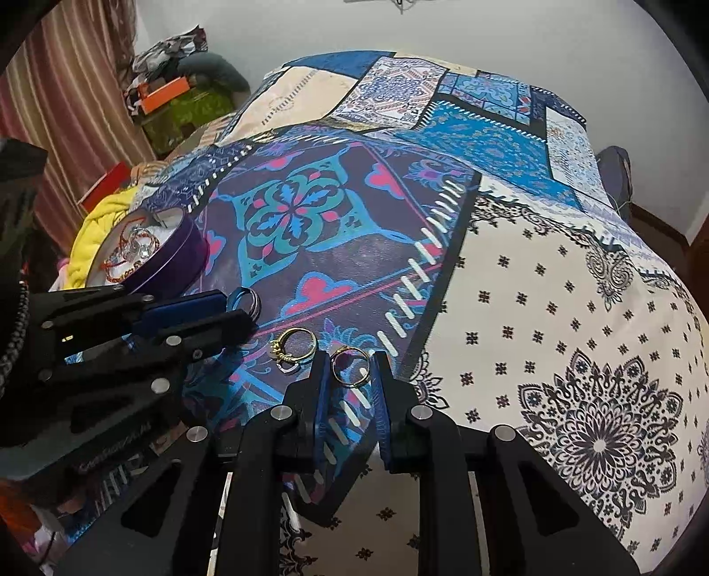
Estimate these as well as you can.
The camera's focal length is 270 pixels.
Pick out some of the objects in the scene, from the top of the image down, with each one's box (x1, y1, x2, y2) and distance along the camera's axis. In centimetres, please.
1. orange box: [141, 77, 190, 114]; 91.6 cm
2. purple round box: [86, 207, 208, 299]; 14.6 cm

